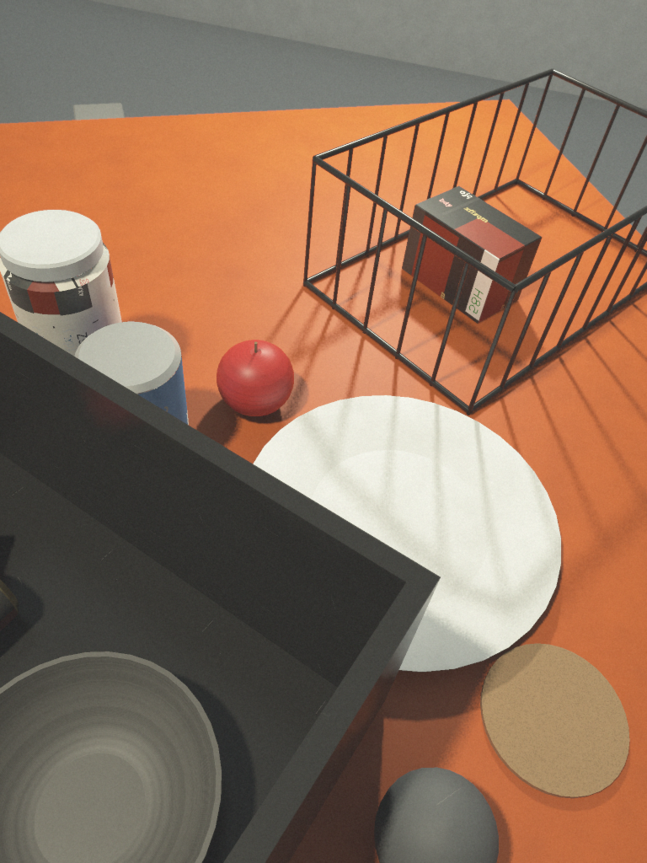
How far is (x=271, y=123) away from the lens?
94.5cm

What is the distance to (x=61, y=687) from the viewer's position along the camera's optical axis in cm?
40.1

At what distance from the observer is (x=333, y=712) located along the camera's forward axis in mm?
271

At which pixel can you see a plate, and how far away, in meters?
(433, 513), 0.539 meters

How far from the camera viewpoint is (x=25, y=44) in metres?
3.068

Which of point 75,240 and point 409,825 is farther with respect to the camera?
point 75,240

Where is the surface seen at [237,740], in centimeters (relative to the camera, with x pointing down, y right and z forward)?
(19.1, -5.4, 41.8)

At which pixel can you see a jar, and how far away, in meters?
(58, 276), 0.476 meters

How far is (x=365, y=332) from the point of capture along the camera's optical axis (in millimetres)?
672

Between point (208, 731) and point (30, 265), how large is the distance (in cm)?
32.7

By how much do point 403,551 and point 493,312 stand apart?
31.3 cm

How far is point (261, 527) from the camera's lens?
0.361 metres

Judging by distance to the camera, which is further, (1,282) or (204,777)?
(1,282)

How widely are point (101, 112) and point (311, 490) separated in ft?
6.361

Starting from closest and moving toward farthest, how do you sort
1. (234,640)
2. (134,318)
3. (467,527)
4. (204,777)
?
(204,777) → (234,640) → (467,527) → (134,318)

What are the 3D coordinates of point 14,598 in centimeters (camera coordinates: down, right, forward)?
(10.7, -19.8, 43.2)

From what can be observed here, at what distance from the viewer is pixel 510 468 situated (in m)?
0.563

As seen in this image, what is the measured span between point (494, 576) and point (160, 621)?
243mm

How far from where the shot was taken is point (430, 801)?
0.350m
